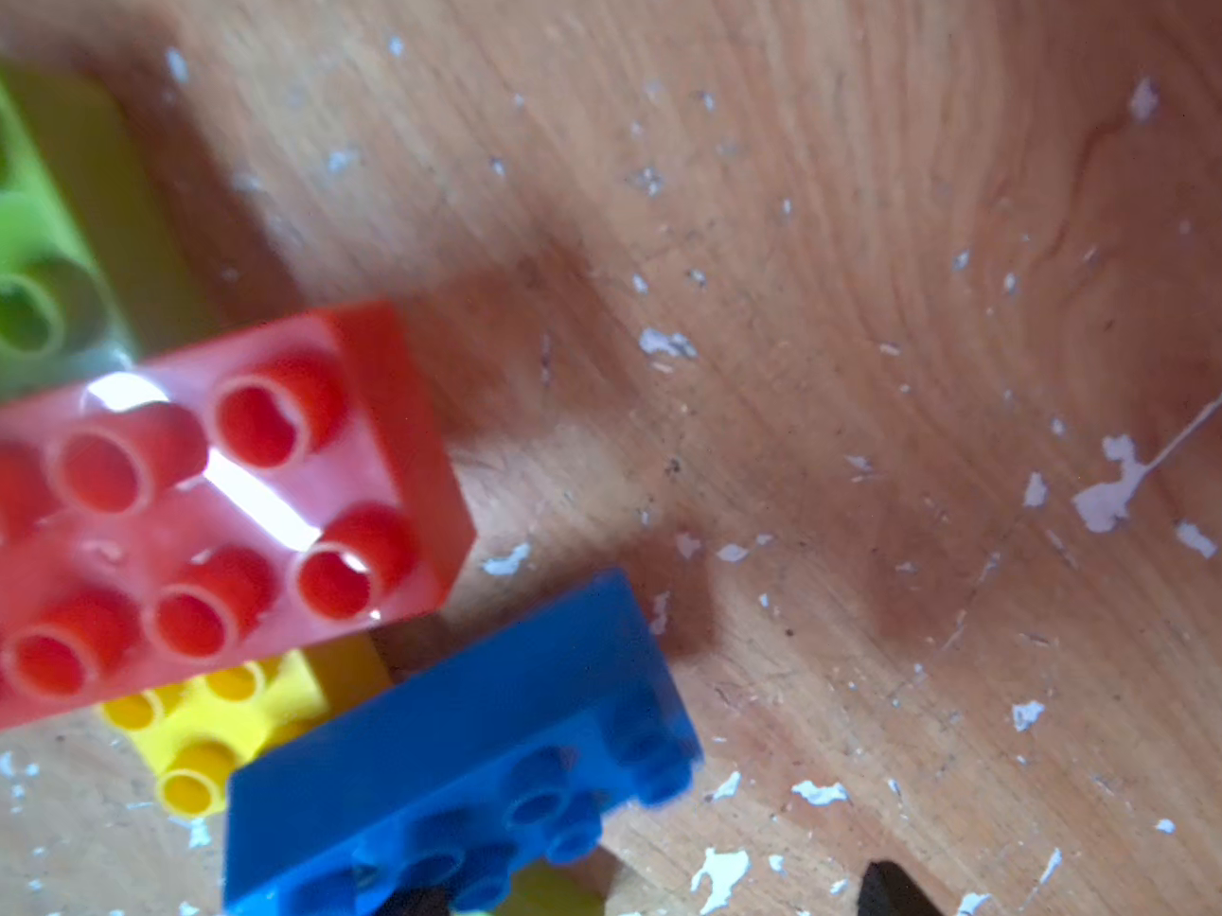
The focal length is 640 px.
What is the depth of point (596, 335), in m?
0.099
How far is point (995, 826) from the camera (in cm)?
14.3
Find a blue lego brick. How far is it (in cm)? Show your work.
Position in the image: (464, 779)
Endpoints: (395, 688), (507, 895)
Size in the image = √((507 - 395)² + (895 - 688)²) = 235 px
Actual size ≈ 3.4 cm
Depth = focal length × actual size / size in the image = 640 × 3.4 / 235 = 9.3 cm
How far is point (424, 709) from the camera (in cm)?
9.8
